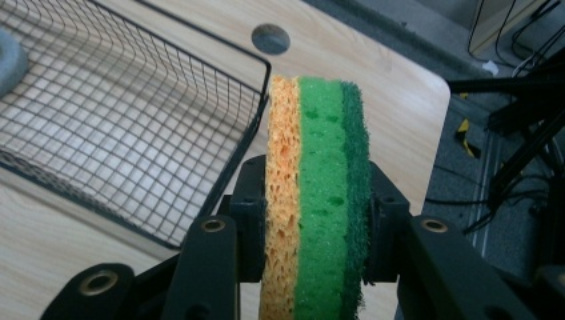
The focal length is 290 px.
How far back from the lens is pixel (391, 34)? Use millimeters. 1224
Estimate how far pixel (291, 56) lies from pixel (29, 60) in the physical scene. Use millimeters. 276
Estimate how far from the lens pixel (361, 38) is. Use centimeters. 39.5
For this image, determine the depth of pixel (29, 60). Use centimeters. 29.0
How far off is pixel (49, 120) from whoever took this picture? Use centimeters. 27.4
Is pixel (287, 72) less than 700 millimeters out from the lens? yes
